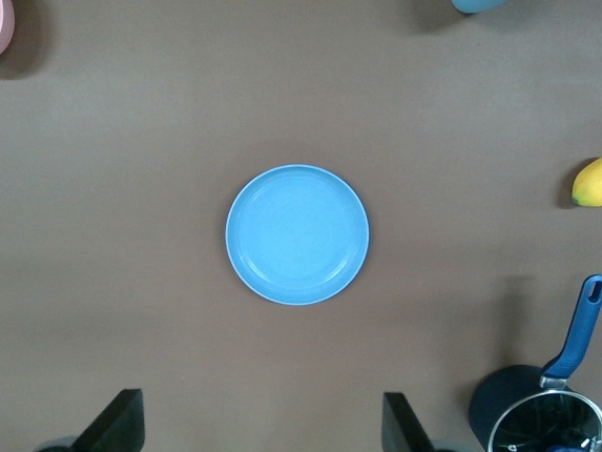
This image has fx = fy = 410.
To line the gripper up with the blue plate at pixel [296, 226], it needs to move 19 millimeters right.
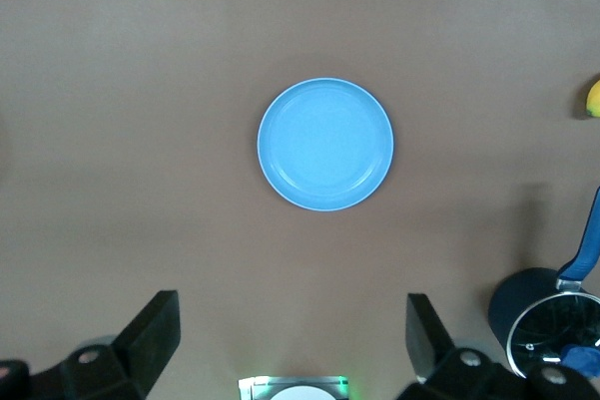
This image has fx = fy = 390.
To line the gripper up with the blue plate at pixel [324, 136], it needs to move 19 millimeters right.
